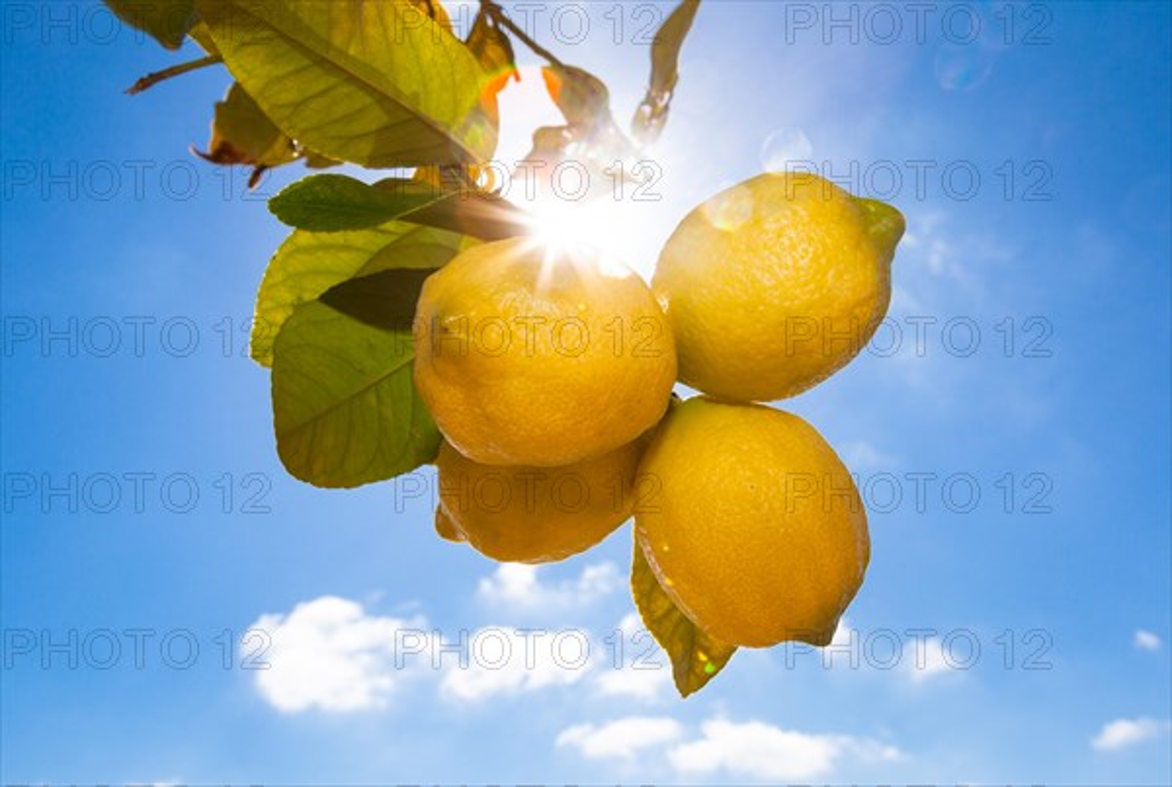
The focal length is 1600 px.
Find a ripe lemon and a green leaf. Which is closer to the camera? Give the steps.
Ripe lemon: pixel (540, 354), depth ≈ 37.8 cm
Green leaf: pixel (338, 266), depth ≈ 43.5 cm
Depths: 37.8 < 43.5
Closer: ripe lemon
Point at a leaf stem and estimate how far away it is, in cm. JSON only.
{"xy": [172, 73], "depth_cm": 47.2}
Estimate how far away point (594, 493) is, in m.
0.427
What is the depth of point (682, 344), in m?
0.415
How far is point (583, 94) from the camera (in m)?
0.463
